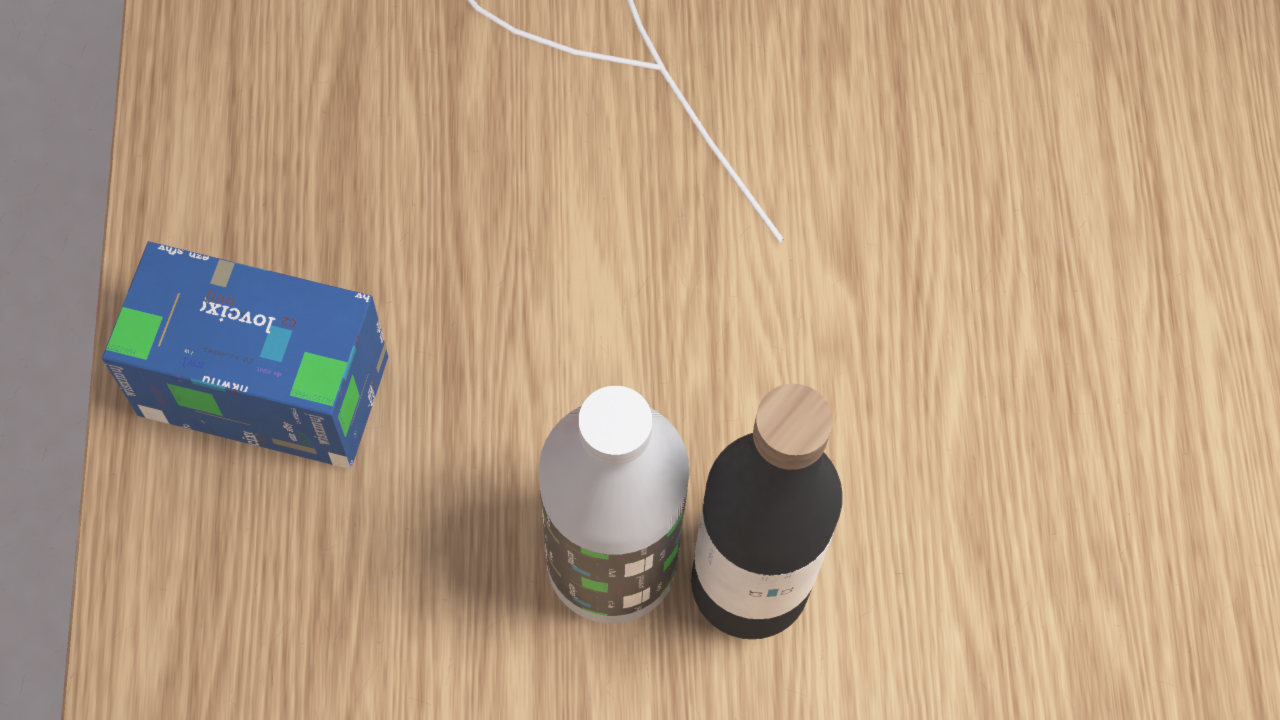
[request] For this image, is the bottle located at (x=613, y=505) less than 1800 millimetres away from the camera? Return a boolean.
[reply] True
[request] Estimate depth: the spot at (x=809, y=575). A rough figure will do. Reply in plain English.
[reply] The spot at (x=809, y=575) appears at a camera distance of 869 millimetres.
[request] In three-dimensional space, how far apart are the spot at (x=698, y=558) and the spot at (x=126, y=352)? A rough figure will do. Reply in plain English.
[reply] The direct distance between the spot at (x=698, y=558) and the spot at (x=126, y=352) works out to 291 millimetres.
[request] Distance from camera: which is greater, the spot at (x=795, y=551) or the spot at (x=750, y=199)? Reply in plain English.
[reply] From the camera's viewpoint, the farther of the spot at (x=795, y=551) and the spot at (x=750, y=199) is the spot at (x=750, y=199).
